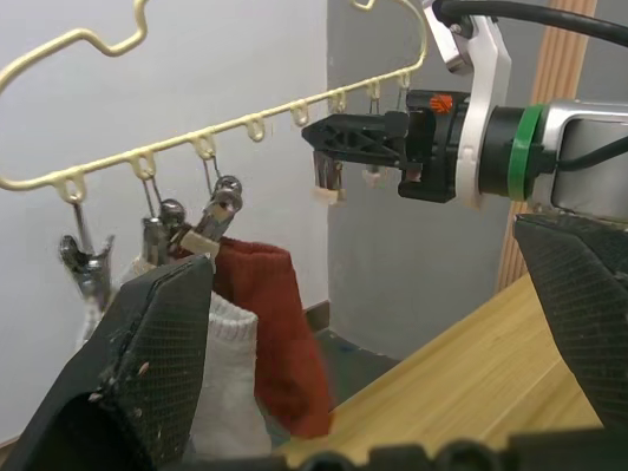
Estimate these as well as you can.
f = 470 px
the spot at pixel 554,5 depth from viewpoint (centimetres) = 43.8
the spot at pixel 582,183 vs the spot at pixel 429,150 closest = spot at pixel 582,183
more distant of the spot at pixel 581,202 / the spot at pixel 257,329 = spot at pixel 257,329
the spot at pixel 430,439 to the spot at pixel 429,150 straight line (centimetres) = 23.7
